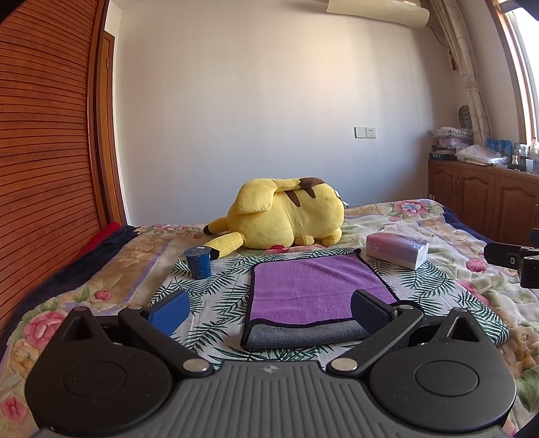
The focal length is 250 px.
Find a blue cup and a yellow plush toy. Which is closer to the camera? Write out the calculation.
Blue cup: at (199, 261), depth ≈ 55.7 cm
Yellow plush toy: at (286, 212), depth ≈ 77.2 cm
Compare the depths: 55.7 < 77.2
Answer: blue cup
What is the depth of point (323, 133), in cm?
164.2
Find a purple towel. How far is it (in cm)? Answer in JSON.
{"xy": [317, 286], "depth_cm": 49.7}
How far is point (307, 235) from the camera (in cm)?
78.5
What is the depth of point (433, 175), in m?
1.65
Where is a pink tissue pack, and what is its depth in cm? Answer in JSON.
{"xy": [398, 249], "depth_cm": 54.8}
